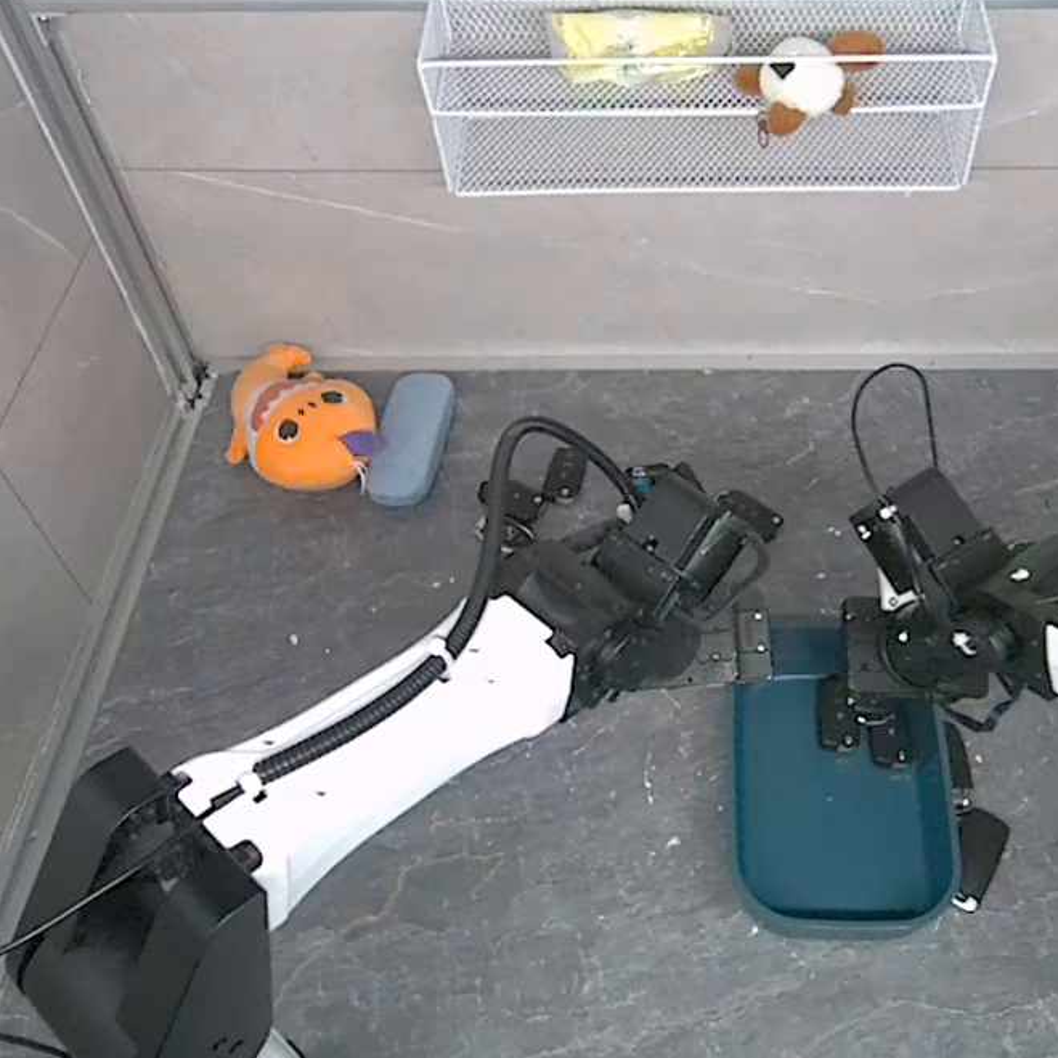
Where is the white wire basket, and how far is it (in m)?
(785, 84), 0.873 m
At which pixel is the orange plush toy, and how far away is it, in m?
(297, 426), 1.070 m
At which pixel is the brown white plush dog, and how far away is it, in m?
(797, 81), 0.872 m
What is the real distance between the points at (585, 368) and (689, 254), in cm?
16.9
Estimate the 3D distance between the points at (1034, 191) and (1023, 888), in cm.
62.4
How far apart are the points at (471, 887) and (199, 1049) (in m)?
0.455
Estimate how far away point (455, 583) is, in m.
1.067
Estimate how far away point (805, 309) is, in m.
1.224
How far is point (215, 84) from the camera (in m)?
1.027
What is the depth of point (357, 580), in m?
1.070
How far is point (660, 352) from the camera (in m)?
1.262
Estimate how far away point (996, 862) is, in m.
0.889
